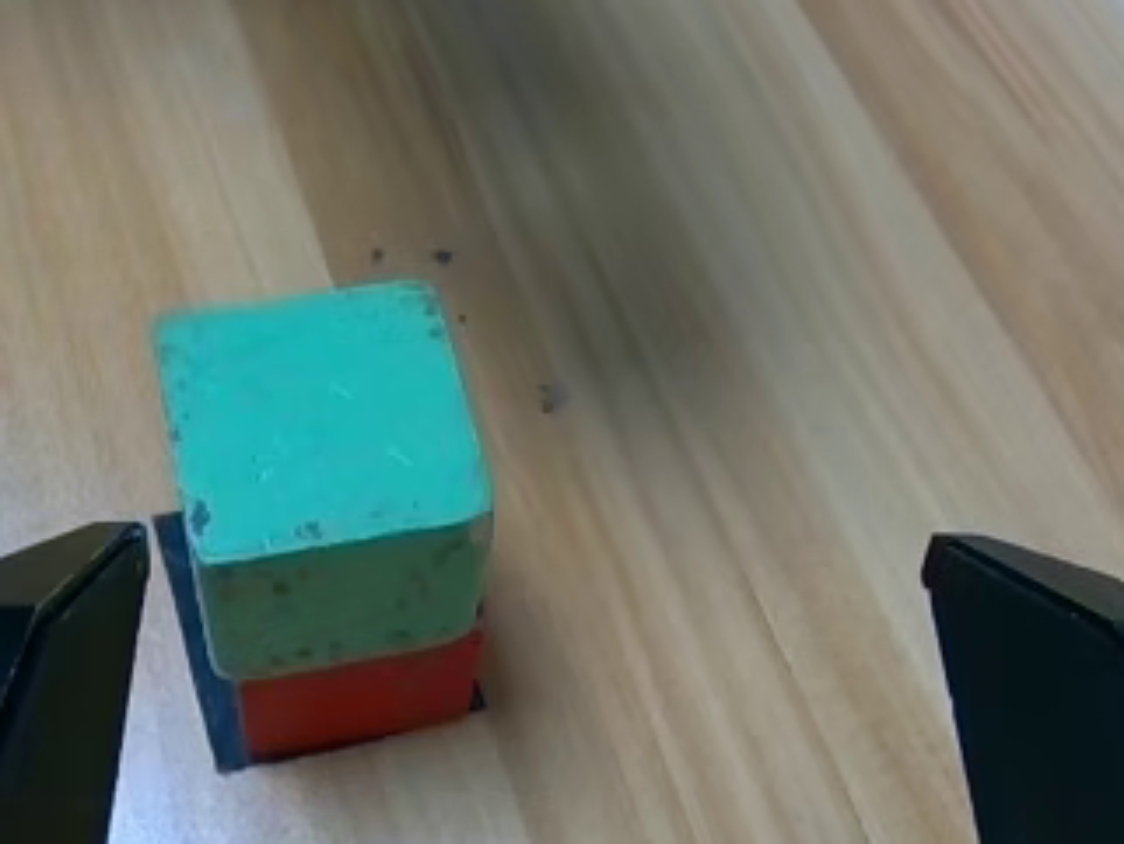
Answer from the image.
width of the green block seen at (337, 492) - 4.1cm.
distance camera to the red block seen at (421, 688) - 22.6cm.
